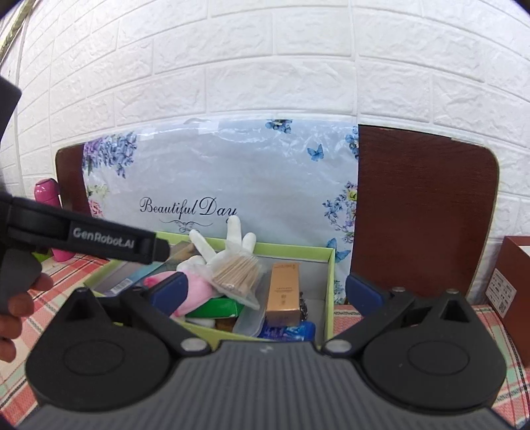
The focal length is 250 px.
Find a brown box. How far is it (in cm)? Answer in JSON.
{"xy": [282, 312], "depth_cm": 21.5}
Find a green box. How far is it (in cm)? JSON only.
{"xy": [271, 251], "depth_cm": 32.0}
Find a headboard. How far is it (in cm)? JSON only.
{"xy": [427, 190], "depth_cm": 25.3}
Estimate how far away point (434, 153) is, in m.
0.237
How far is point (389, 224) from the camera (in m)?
0.279
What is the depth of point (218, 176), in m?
0.317
